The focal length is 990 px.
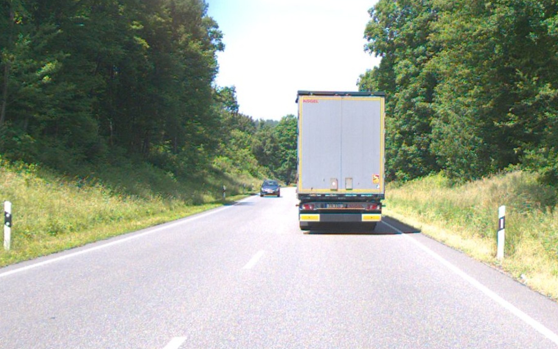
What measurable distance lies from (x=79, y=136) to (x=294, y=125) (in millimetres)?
34726

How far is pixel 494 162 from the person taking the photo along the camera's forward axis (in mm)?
51309

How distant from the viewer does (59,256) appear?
797 inches

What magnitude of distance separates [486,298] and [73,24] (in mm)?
49549

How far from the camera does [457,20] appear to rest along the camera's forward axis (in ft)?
171

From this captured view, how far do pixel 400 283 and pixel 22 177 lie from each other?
26576mm

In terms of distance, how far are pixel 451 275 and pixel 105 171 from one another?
4873 centimetres

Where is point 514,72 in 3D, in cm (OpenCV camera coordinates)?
(1234, -509, 5111)

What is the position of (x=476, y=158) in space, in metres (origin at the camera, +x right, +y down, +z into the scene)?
(10.30, -0.77, 50.97)

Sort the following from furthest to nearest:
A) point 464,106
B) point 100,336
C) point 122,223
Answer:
point 464,106 > point 122,223 > point 100,336

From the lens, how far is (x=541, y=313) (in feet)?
37.4

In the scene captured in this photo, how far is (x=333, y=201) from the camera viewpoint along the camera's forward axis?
31133 millimetres

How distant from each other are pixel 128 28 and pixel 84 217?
38758 millimetres

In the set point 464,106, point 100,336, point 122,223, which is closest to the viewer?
point 100,336

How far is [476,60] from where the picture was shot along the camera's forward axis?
5291cm

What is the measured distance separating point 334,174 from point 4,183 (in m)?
12.4

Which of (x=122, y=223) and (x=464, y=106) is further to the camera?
(x=464, y=106)

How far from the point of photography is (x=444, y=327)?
34.2 ft

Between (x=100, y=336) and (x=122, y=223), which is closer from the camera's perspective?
(x=100, y=336)

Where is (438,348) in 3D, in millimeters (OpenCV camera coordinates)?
(1490, 1547, 9153)

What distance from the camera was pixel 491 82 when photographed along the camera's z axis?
161ft

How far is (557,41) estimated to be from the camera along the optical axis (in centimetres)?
2739
